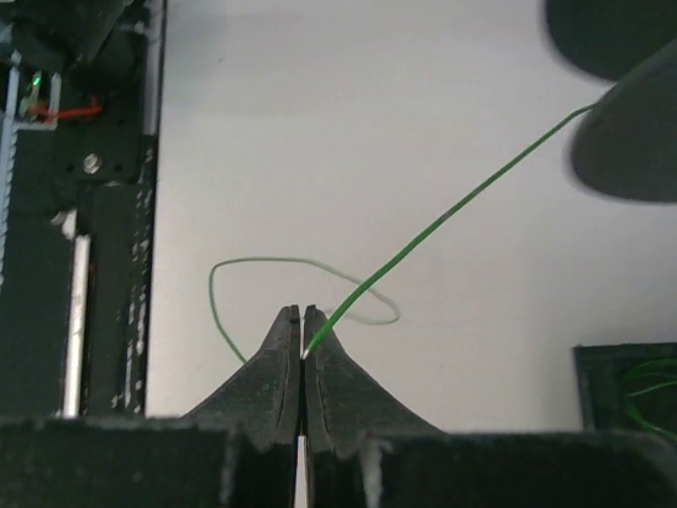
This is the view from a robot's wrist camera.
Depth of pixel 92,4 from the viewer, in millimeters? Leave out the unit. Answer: 332
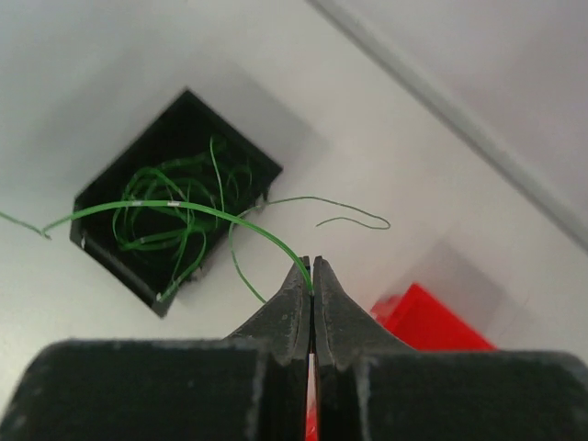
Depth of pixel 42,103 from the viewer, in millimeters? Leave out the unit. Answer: 445
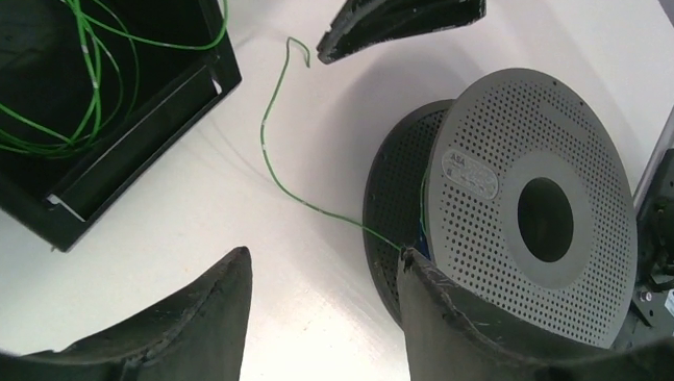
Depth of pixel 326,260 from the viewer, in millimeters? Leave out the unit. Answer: 280
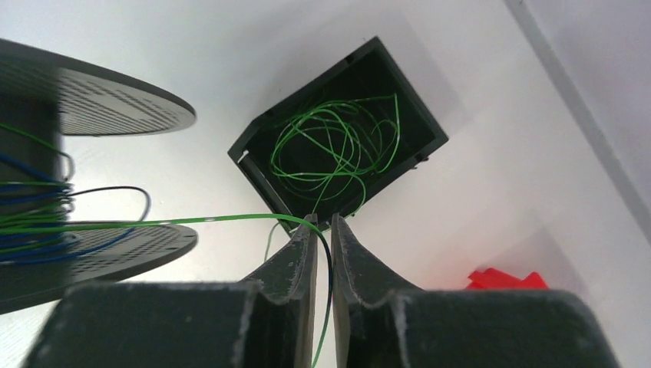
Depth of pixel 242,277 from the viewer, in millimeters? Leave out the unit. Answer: 370
